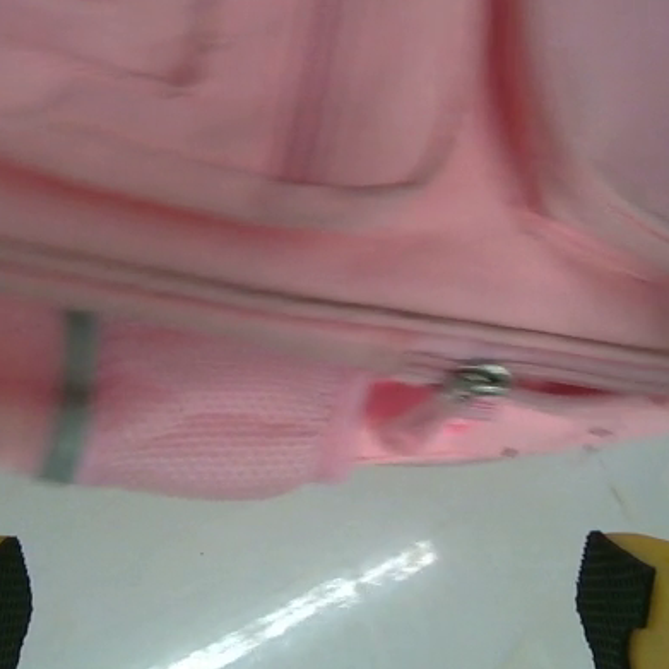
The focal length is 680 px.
**Suppose the picture is spun 180°: on which side of the metal zip slider located at (466, 396) does the grey-green strip located at (59, 469) land, right or left?**
right

**From the camera's view, the metal zip slider located at (466, 396) is on which side of the grey-green strip located at (59, 469): left or right?**
right

